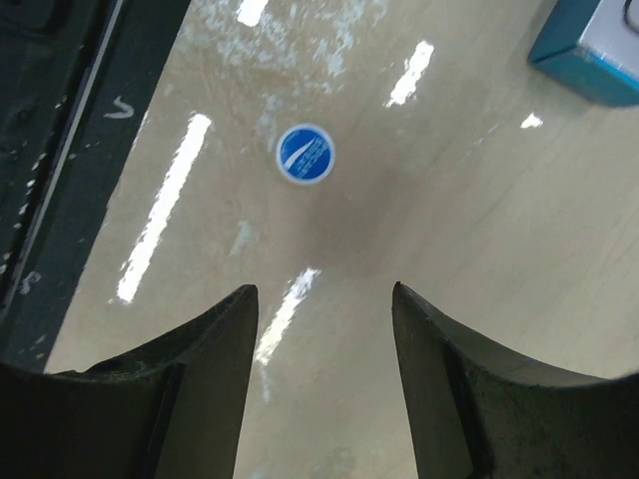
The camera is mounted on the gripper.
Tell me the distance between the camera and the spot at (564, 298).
23.8 centimeters, roughly.
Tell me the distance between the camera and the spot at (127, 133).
20.8 centimeters, roughly.
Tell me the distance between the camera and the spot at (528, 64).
20.2 centimeters, roughly.
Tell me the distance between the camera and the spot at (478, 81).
20.2 centimeters, roughly.
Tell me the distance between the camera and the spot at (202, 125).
19.6 centimeters, roughly.
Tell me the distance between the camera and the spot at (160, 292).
21.5 centimeters, roughly.
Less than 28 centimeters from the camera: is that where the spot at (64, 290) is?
yes
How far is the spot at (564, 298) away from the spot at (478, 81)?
Just about 14.0 centimeters.
